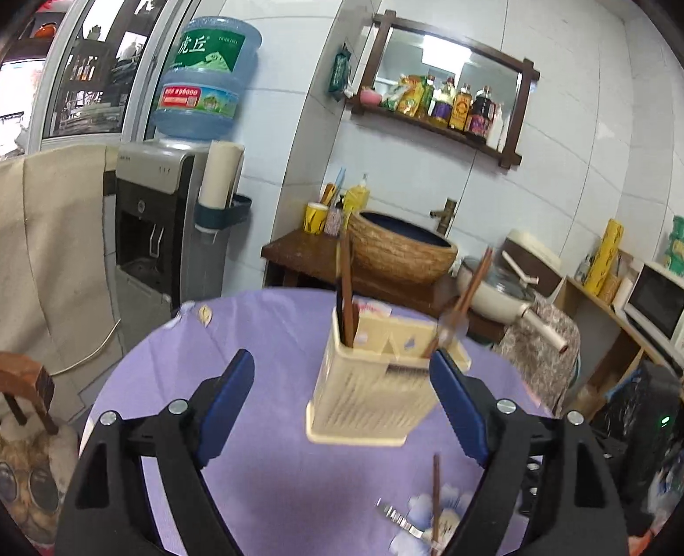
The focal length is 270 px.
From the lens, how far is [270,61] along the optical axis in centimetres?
63.1

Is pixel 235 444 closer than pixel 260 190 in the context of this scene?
Yes

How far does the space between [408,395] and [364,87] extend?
108.5 cm

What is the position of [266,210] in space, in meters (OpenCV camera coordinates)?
(-0.240, -0.214, 0.817)

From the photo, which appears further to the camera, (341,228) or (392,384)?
(341,228)

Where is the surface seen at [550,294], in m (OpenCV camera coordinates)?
(0.856, 0.067, 0.864)

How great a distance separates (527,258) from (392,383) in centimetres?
89.0

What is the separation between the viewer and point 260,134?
731 mm

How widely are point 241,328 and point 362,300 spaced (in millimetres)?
307

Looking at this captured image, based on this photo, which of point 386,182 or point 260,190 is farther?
point 386,182

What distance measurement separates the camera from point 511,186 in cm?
95.9

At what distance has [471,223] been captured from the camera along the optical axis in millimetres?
1061

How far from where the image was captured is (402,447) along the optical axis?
298mm

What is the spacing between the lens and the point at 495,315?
2.314ft

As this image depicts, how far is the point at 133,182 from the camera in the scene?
1.817ft

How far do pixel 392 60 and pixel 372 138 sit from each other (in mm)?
405

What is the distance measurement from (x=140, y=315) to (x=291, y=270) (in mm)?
561

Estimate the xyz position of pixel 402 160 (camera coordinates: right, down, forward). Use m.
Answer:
(0.256, -0.493, 1.037)

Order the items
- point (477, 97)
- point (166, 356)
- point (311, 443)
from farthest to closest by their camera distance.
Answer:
point (477, 97) → point (166, 356) → point (311, 443)

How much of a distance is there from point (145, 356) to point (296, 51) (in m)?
0.879

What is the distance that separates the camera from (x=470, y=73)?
0.823m

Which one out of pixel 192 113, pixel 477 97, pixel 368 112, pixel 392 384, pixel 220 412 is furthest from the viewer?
pixel 368 112

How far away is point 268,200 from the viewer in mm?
805
